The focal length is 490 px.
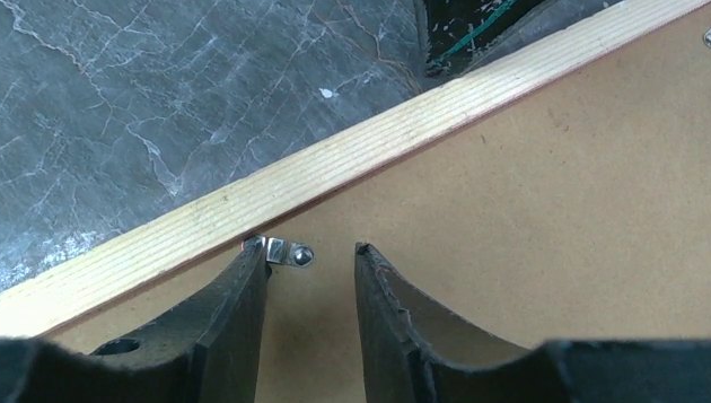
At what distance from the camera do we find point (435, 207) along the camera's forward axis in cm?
17.2

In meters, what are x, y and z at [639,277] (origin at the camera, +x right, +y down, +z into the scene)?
(0.107, 0.029, 0.194)

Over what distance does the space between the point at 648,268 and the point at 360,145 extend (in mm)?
125

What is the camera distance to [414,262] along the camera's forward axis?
0.17 m

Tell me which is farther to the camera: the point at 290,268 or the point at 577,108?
the point at 577,108

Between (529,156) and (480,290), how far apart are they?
0.174ft

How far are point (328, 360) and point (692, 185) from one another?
163 millimetres

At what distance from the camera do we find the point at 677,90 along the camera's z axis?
0.683 feet

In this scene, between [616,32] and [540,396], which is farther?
[616,32]

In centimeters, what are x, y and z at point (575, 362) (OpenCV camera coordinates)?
(1.5, 1.1, 3.4)

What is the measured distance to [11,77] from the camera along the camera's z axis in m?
0.15

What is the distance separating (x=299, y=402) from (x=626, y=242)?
13.6 centimetres

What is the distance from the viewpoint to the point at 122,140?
158 mm

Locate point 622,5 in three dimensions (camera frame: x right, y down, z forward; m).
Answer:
(0.102, -0.075, 0.195)

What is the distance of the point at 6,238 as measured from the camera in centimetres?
14.4

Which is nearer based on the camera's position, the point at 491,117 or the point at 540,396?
the point at 540,396

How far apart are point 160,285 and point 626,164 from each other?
0.18 metres

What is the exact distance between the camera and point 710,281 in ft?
0.67

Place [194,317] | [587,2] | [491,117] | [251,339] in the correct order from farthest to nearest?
[587,2] → [491,117] → [251,339] → [194,317]

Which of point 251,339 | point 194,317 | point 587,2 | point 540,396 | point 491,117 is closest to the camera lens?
point 540,396

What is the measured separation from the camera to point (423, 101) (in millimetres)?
165

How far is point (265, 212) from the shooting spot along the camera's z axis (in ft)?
0.48

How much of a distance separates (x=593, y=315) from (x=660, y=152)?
0.07m
